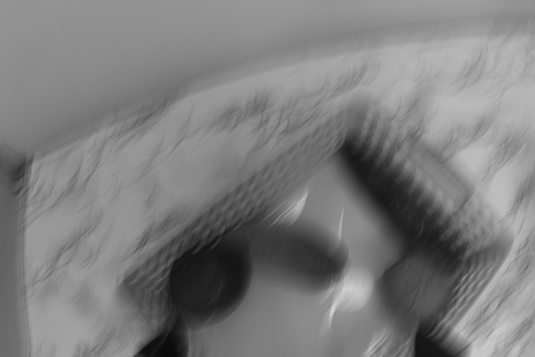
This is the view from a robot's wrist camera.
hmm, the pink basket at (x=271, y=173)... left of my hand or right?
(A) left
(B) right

A

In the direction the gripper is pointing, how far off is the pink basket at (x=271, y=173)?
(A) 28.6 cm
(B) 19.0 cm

B

